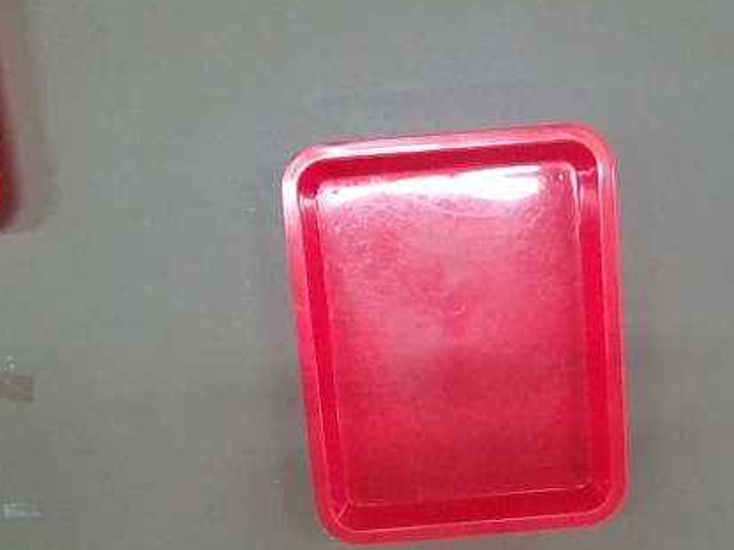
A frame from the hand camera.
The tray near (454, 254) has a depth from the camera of 57.3 centimetres.
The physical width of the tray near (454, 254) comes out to 26.1 centimetres.
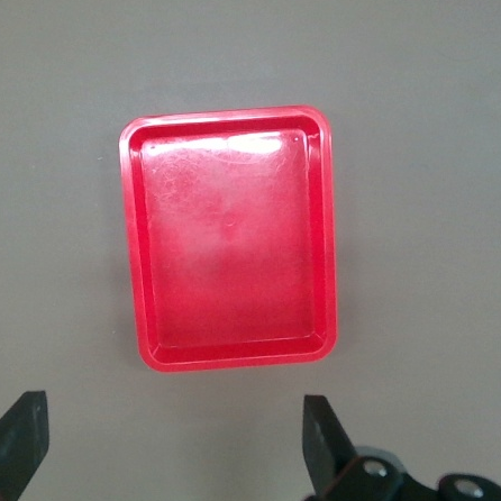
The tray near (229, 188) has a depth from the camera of 57.4 centimetres.
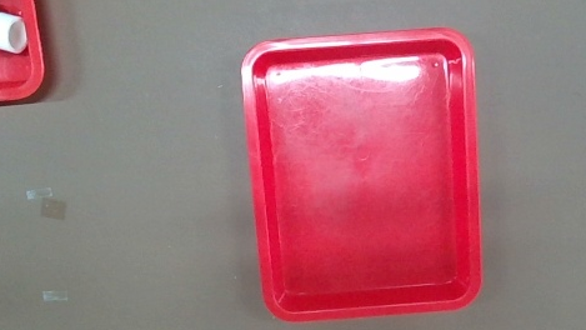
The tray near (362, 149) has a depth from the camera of 58.5 centimetres.
